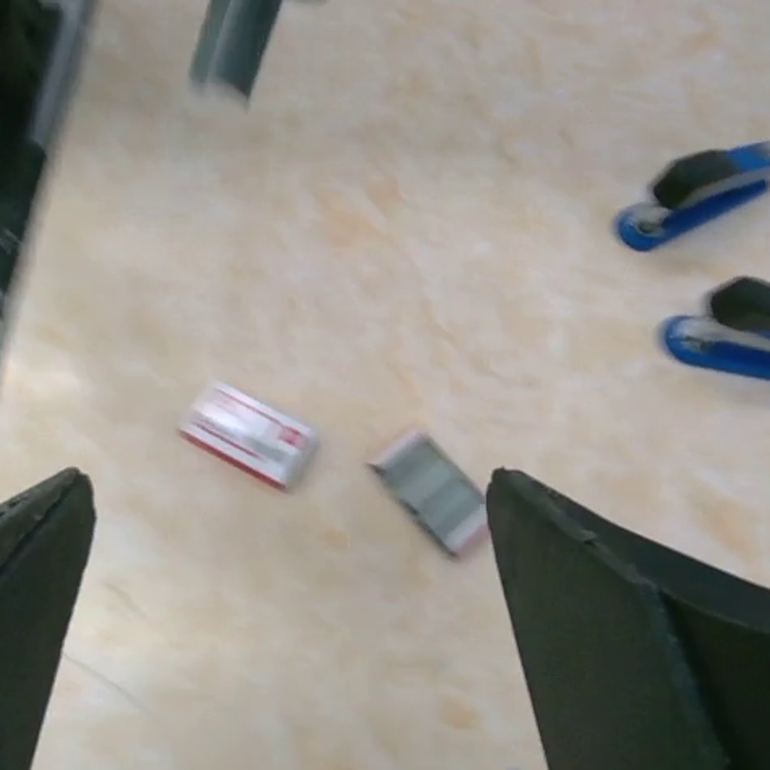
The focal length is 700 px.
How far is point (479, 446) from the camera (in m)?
0.44
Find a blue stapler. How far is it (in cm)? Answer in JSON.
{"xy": [767, 337], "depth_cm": 44.9}
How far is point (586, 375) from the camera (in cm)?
47.4
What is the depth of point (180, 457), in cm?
41.3
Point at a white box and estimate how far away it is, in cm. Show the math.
Pixel: (261, 440)
Edges: (234, 464), (265, 403)
Apparent span = √((265 − 234)² + (464 − 403)²) = 68 px
True span ≈ 4.1 cm
Depth = focal length × true span ÷ apparent span = 700 × 4.1 ÷ 68 = 42.2 cm
